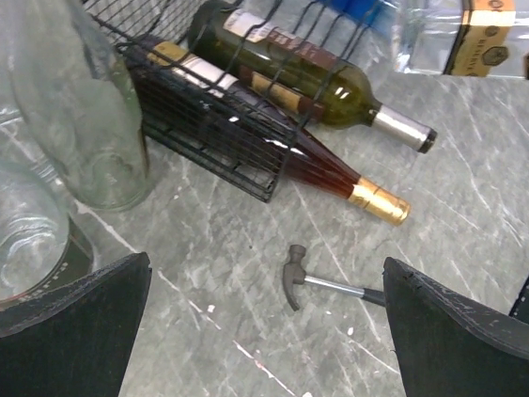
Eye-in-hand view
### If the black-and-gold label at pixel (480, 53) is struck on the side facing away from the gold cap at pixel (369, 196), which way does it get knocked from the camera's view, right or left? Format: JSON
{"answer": "left"}

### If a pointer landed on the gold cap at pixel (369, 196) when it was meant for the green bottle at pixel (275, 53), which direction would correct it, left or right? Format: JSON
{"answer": "left"}

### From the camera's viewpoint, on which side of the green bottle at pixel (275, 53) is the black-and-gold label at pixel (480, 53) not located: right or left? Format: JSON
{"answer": "left"}

